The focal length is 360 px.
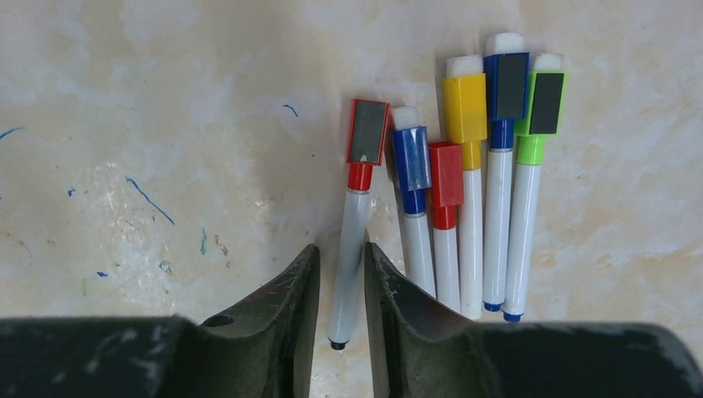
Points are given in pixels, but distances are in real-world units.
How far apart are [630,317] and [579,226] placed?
2.38 inches

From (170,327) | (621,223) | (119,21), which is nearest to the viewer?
(170,327)

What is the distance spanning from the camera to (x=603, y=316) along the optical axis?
17.4 centimetres

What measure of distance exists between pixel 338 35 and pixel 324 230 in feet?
0.25

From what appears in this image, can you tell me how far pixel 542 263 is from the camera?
0.536ft

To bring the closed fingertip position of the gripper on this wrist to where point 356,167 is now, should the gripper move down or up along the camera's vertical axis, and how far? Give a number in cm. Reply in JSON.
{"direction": "up", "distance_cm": 3.3}

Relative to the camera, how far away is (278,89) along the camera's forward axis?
5.27 inches

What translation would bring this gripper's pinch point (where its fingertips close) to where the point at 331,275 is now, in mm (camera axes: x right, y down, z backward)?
(-5, 12, -7)

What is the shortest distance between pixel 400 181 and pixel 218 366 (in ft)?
0.33

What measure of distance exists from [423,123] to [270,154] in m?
0.06

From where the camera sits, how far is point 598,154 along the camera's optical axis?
15.2 centimetres

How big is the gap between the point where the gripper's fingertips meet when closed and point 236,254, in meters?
0.04

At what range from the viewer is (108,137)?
0.436 feet

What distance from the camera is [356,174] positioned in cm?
13.4

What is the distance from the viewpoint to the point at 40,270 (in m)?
0.14

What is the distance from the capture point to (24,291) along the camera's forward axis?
0.477 ft

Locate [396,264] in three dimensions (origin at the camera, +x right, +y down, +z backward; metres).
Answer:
(0.020, 0.028, -0.157)

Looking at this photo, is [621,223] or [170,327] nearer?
[170,327]

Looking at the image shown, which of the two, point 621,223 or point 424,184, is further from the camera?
point 621,223

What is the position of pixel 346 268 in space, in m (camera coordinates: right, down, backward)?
(-0.002, 0.028, -0.149)

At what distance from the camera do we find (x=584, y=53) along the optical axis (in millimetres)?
140

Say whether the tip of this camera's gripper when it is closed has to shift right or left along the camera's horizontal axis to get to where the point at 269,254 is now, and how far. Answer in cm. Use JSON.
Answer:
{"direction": "left", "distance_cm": 3.0}

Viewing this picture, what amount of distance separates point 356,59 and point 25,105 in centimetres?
12.1

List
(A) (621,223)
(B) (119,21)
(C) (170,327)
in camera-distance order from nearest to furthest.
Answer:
(C) (170,327)
(B) (119,21)
(A) (621,223)

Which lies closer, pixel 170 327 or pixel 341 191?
pixel 170 327

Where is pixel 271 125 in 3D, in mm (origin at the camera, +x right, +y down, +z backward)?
(-31, -29, -137)

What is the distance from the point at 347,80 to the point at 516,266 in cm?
10.4
